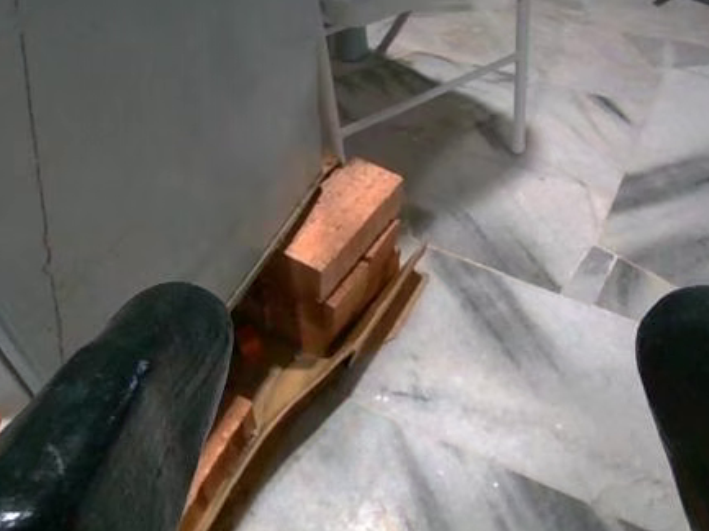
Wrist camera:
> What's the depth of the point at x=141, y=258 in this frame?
53.6 centimetres
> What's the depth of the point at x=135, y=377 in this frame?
7.4 centimetres
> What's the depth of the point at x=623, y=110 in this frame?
131.8 centimetres
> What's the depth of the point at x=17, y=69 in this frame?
38.0 centimetres
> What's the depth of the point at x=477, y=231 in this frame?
109.3 centimetres
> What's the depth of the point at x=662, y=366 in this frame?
9.3 centimetres
